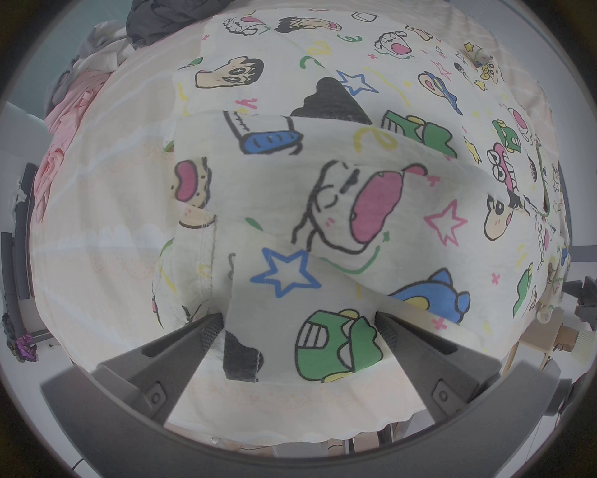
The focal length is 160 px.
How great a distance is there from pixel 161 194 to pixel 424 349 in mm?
154

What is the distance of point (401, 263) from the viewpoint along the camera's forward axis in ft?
0.206

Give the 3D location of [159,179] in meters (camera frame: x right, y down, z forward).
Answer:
(-0.086, -0.037, 0.078)

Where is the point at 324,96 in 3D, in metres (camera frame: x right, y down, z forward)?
(0.013, -0.071, 0.064)

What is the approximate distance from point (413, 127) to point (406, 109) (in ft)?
0.049

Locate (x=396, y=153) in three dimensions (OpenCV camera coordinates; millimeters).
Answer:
(43, -37, 58)

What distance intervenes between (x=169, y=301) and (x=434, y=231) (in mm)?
143

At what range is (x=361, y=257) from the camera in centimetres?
6.4

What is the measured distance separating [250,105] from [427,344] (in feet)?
0.446

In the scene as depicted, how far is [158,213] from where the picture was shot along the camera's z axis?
0.077 m

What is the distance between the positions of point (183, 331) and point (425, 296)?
0.113 meters

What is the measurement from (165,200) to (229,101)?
0.218ft

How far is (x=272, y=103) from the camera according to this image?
6.6 cm

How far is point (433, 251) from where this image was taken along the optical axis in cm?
6.1

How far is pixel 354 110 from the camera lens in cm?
6.5

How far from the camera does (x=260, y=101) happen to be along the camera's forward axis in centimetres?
6.6

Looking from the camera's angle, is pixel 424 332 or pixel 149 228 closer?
pixel 424 332

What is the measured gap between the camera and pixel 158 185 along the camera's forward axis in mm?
78

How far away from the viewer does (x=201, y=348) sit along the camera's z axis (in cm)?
6.5
